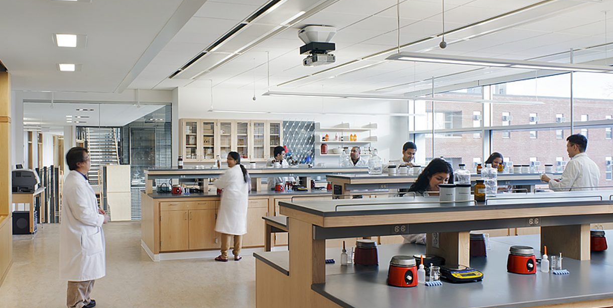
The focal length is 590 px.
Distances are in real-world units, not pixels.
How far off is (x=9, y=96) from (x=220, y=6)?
12.6ft

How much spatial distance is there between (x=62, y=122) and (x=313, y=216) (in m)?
14.7

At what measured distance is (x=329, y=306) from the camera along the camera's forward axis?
101 inches

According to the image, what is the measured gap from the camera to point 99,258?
211 inches

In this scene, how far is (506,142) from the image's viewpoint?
1042cm

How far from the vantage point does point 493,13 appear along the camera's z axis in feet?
17.9

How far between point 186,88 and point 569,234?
349 inches

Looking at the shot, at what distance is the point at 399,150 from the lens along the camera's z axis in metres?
13.3

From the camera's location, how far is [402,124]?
1322cm

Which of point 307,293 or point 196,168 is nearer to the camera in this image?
point 307,293

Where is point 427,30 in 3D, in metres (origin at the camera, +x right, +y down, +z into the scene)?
(1.29, -1.31, 6.20)

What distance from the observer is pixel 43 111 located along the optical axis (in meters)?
12.9

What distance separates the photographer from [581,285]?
8.84 ft

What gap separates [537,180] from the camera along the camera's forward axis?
808cm

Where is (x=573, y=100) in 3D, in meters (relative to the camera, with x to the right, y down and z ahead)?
(4.06, -0.82, 8.77)

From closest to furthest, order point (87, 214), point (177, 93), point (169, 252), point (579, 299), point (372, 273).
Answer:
point (579, 299) < point (372, 273) < point (87, 214) < point (169, 252) < point (177, 93)

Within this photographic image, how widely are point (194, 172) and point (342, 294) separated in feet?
20.0

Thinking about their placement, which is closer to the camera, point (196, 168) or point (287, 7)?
point (287, 7)

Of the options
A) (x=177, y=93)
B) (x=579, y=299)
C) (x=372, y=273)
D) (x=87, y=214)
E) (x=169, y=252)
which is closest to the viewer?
(x=579, y=299)

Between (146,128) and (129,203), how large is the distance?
176cm

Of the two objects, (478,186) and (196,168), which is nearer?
(478,186)

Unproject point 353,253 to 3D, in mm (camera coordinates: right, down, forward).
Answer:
(262, 555, 3302)

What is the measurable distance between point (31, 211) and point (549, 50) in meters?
8.59
